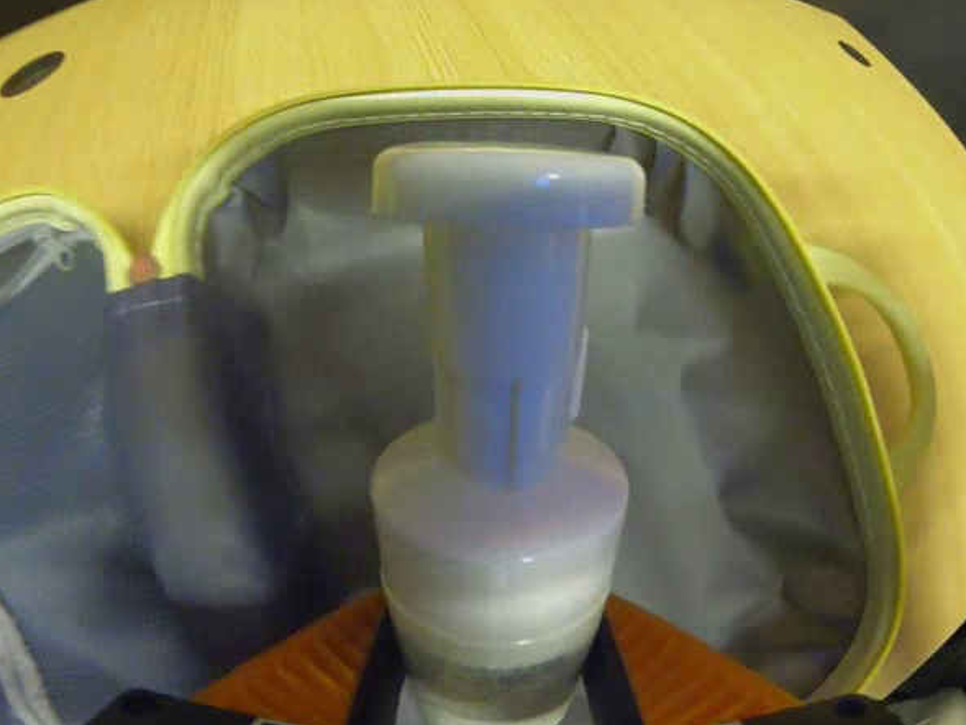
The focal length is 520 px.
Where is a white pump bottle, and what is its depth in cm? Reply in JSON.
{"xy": [501, 486], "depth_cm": 8.7}
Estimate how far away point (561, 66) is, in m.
0.288
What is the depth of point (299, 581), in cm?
14.5
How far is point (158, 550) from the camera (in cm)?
12.5
